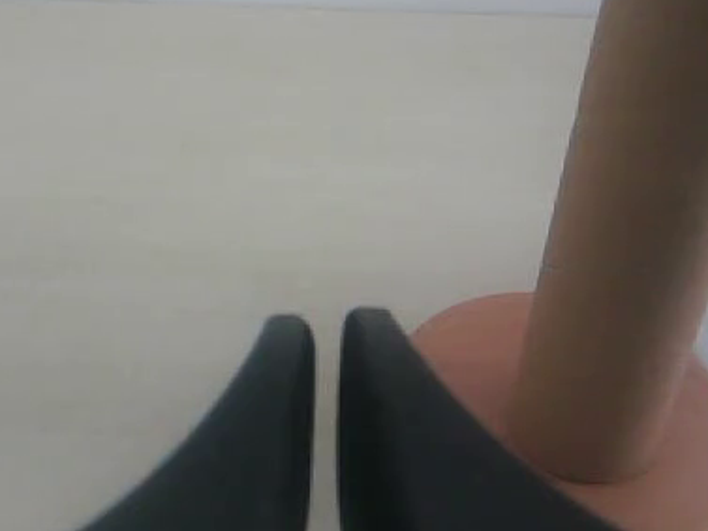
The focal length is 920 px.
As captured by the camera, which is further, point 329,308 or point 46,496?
point 329,308

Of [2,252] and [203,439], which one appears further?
[2,252]

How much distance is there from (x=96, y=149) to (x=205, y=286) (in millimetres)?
140

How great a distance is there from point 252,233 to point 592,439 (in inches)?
8.28

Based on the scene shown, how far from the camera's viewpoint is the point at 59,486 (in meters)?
0.338

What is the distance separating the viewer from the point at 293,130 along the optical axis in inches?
21.33

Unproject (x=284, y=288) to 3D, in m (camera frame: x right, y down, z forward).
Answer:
(-0.032, 0.010, 0.428)

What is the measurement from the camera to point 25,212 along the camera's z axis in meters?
0.465

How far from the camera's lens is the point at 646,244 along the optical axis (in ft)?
0.838

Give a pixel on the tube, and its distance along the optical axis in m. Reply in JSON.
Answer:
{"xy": [669, 122], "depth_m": 0.233}

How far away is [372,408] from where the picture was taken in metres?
0.092

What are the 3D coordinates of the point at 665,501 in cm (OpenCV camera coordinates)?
(10.2, 7.7, 31.9)

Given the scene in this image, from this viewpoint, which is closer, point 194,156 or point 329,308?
point 329,308

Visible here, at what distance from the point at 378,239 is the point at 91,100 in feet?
0.722

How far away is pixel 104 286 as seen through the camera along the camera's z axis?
1.390 ft

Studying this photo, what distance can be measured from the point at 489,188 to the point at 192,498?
1.442ft

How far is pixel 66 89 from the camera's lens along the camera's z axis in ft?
1.872

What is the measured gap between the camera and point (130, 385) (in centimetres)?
37.6
